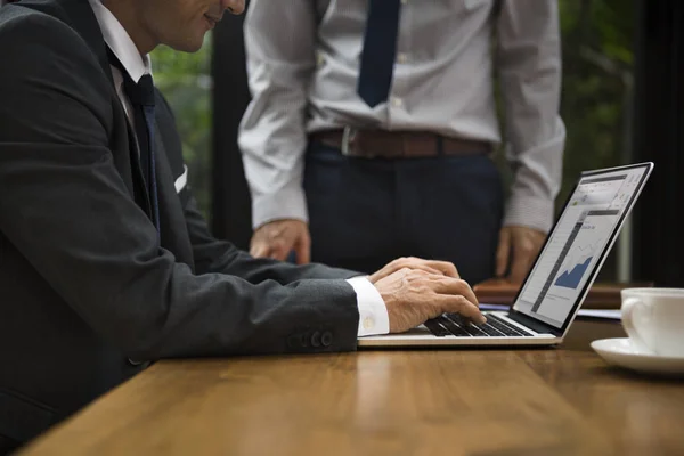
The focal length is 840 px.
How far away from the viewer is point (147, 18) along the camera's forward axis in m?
1.43

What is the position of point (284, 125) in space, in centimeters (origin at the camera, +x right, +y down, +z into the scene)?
(-15, -26, 217)

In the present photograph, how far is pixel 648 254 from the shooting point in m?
3.36

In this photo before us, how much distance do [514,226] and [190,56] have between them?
1433 millimetres

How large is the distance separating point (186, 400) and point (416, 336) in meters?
0.44

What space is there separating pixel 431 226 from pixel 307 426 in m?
1.43

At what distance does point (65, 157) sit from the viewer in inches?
41.6

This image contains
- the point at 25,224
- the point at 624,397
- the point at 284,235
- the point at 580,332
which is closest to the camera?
the point at 624,397

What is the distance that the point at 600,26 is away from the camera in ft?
10.8

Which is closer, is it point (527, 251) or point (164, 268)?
point (164, 268)

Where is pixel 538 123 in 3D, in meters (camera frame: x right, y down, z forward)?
(0.52, -0.28, 2.24)

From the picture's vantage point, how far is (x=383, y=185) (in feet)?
6.86

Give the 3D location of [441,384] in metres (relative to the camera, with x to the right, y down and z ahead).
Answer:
(0.10, 0.16, 0.89)

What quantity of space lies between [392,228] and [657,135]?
1692 mm

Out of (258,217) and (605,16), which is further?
(605,16)

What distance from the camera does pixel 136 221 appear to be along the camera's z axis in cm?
107

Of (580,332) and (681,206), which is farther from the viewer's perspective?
(681,206)

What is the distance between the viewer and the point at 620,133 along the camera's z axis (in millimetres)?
3363

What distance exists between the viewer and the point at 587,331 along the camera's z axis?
1354mm

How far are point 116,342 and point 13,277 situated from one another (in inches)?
7.4

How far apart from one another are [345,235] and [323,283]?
0.97 m

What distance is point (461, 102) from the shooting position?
210cm

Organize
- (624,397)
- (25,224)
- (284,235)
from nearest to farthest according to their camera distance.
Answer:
(624,397)
(25,224)
(284,235)
